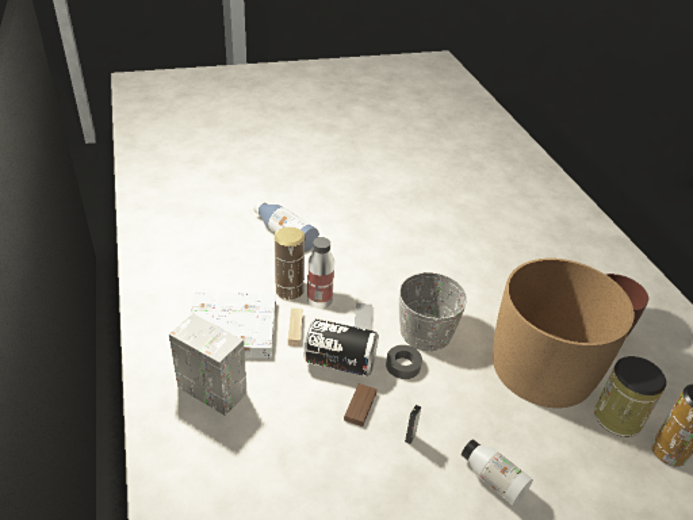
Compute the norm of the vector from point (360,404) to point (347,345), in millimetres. about 92 mm
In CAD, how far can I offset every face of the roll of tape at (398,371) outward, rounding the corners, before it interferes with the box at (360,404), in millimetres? about 47 mm
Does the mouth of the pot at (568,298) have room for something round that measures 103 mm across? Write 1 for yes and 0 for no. 1
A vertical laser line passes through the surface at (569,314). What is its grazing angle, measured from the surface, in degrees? about 5°
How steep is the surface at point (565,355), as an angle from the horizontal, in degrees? about 89°
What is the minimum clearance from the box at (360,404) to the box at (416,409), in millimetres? about 67 mm
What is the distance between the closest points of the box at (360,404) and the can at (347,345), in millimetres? about 14 mm
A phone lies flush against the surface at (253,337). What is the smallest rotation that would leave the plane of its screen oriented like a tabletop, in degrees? about 0°
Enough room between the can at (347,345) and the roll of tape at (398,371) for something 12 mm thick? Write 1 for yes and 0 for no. 1
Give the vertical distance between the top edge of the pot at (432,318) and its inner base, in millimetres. about 88 mm
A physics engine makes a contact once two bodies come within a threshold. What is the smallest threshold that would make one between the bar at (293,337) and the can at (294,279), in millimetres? about 33 mm
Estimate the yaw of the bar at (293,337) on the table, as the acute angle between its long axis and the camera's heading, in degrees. about 2°
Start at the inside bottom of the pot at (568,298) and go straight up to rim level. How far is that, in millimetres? about 156 mm
